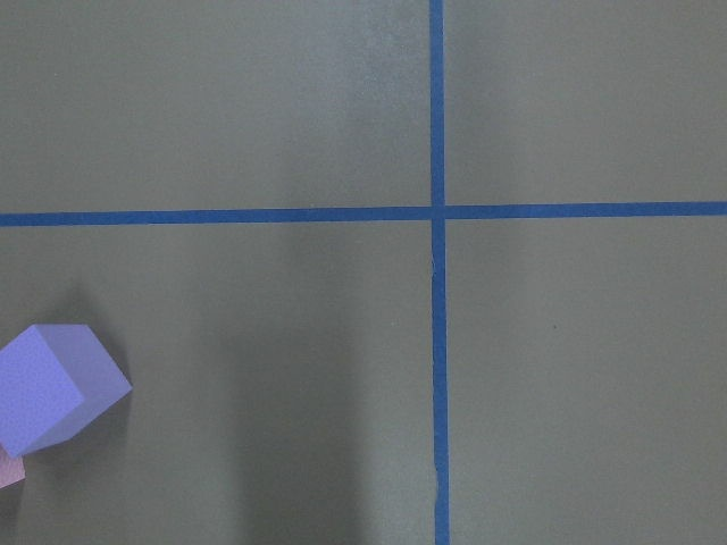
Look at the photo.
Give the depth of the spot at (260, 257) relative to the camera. Approx. 39.0 cm.
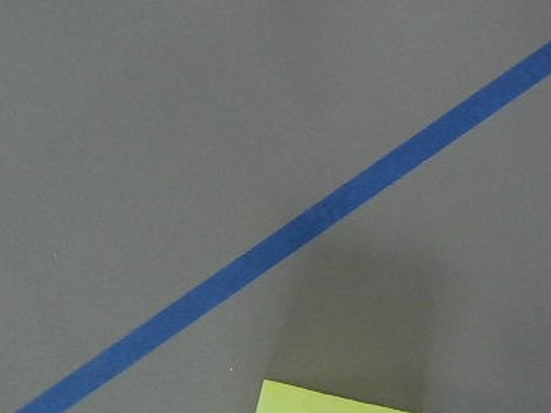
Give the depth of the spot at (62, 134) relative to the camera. Approx. 25.9 cm.
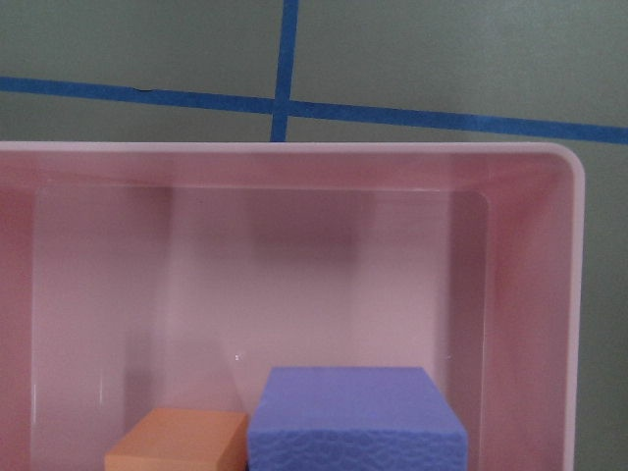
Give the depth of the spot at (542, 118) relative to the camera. Approx. 27.6 cm.
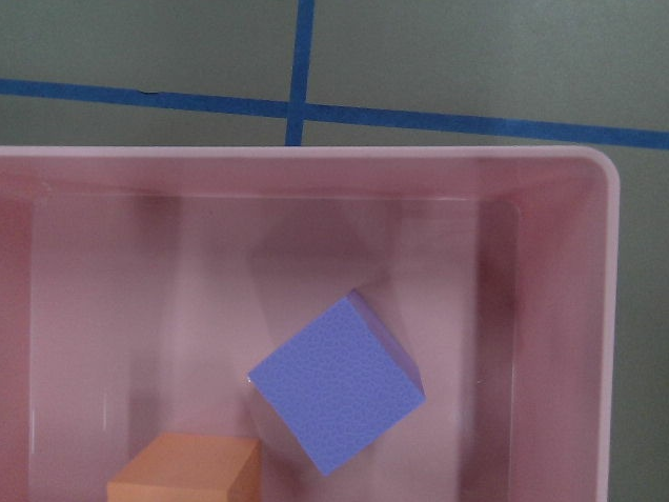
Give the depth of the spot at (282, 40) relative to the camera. Approx. 29.3 cm.
